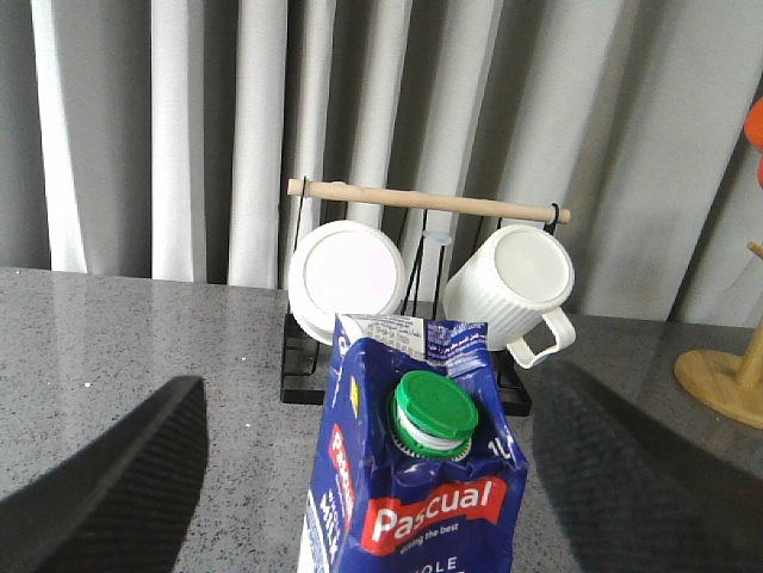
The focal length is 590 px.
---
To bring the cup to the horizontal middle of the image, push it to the left.
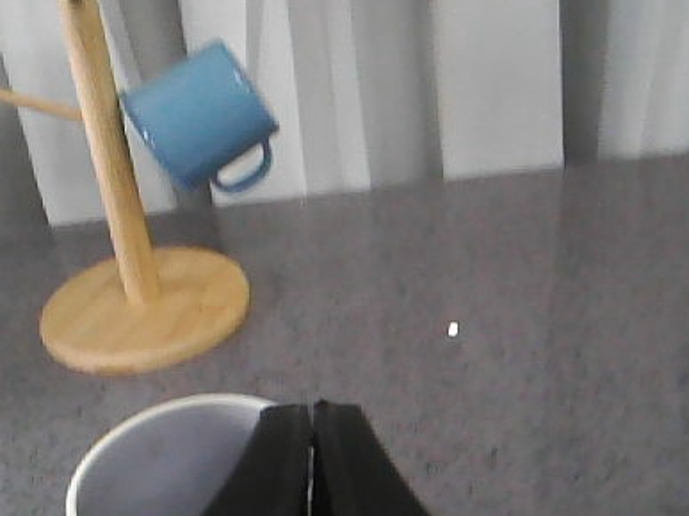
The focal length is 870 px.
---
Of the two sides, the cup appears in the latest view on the left.
